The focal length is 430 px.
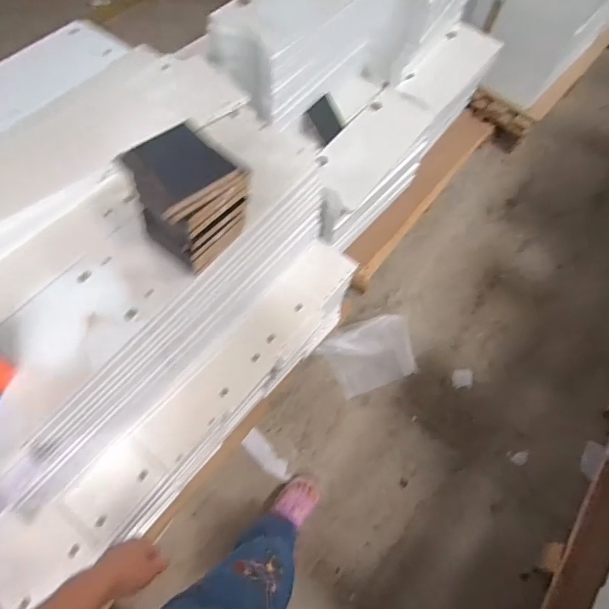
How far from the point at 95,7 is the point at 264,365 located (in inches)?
89.08

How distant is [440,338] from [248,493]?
0.85 metres

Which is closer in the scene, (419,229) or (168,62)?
(168,62)

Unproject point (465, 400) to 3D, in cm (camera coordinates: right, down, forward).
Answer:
(52.4, 31.5, 141.5)

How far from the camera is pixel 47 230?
70.5 centimetres

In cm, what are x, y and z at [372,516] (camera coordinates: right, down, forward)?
(19.2, 59.7, 120.0)

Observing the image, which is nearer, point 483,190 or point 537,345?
point 537,345

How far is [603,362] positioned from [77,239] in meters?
1.59

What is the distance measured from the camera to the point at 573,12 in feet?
5.32

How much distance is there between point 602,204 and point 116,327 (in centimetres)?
187.0

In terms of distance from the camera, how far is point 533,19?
5.607 feet

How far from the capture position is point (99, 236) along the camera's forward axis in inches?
29.47

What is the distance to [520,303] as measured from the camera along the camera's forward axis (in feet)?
5.42

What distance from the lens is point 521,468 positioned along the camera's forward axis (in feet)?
4.30

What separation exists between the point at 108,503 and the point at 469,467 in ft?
3.35

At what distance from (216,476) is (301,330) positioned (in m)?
0.49

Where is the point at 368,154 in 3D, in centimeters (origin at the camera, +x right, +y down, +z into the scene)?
(20.1, -47.4, 138.3)

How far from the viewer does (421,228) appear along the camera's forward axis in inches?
64.91

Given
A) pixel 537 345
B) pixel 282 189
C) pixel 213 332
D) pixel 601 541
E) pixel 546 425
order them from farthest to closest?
pixel 537 345 > pixel 546 425 > pixel 601 541 > pixel 213 332 > pixel 282 189

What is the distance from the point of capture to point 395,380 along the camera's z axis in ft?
4.62

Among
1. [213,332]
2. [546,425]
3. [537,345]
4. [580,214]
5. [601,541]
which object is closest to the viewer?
[213,332]

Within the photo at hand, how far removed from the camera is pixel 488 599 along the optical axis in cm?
113.6

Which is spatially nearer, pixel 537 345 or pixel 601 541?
pixel 601 541
